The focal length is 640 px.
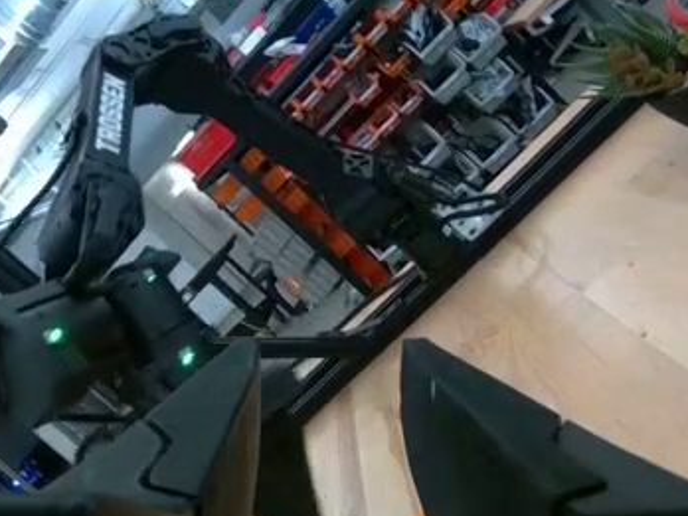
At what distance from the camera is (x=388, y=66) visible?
218.8cm

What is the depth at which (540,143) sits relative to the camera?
77.7cm

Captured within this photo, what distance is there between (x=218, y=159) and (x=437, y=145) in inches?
40.25

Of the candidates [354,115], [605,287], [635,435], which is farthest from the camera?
[354,115]

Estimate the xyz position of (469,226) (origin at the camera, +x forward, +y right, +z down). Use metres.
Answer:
(0.739, 0.137, -0.036)

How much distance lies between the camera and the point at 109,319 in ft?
1.24

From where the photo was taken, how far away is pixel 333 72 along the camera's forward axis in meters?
2.23

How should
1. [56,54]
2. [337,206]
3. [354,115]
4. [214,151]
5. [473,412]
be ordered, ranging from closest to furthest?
[473,412] < [337,206] < [354,115] < [214,151] < [56,54]

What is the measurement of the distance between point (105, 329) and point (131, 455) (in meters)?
0.33

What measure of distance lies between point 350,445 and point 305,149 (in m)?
0.30

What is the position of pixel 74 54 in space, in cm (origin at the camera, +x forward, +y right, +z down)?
(424.4, -188.8, -142.7)

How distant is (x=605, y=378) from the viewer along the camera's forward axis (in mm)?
415

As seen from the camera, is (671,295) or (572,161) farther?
(572,161)

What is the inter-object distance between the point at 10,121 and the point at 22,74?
1.131 feet

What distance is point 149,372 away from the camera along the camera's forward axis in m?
0.39

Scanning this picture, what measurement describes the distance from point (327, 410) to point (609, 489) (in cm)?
69.3

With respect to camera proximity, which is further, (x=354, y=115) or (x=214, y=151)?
(x=214, y=151)

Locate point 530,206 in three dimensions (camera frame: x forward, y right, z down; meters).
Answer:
(0.707, 0.194, -0.055)

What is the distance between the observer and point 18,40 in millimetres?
3837

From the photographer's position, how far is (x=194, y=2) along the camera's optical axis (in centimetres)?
452.5

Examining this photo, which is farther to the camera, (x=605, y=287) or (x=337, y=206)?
(x=337, y=206)

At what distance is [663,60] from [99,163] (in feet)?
1.39

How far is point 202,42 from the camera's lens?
0.60 m
